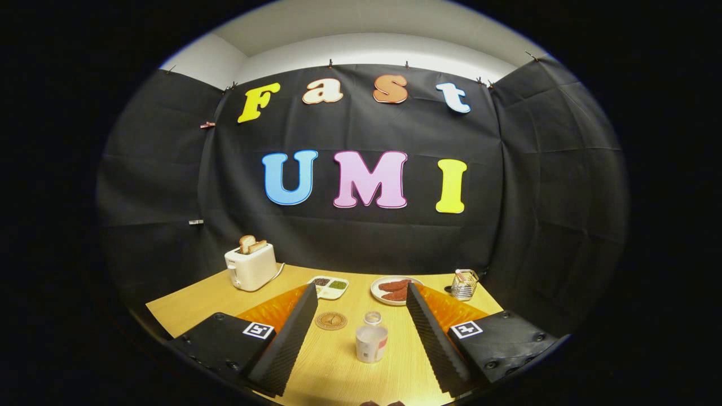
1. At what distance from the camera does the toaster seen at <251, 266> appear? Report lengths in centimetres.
It's 52.9 cm away.
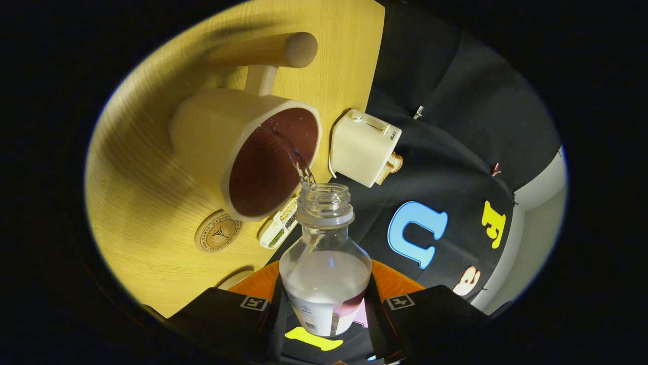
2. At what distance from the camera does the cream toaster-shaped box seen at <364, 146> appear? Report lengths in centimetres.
It's 36.4 cm away.
